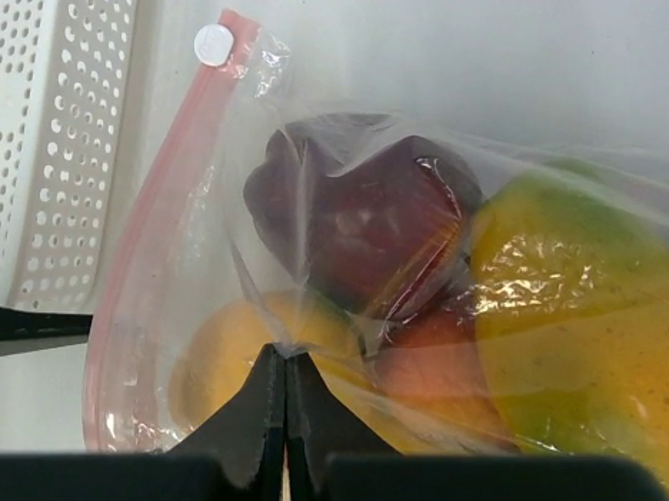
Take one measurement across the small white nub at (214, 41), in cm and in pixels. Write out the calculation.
Actual span ≈ 1.6 cm
Edges: (214, 24), (214, 66)
Span in the image = 66 − 24 = 42 px
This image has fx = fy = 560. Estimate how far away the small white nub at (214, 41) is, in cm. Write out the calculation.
Depth = focal length × actual span ÷ span in the image = 560 × 1.6 ÷ 42 = 21.3 cm
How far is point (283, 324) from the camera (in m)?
0.186
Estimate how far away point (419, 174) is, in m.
0.191
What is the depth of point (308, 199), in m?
0.199
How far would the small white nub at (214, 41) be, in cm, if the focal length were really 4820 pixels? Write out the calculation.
Depth = focal length × actual span ÷ span in the image = 4820 × 1.6 ÷ 42 = 183.6 cm
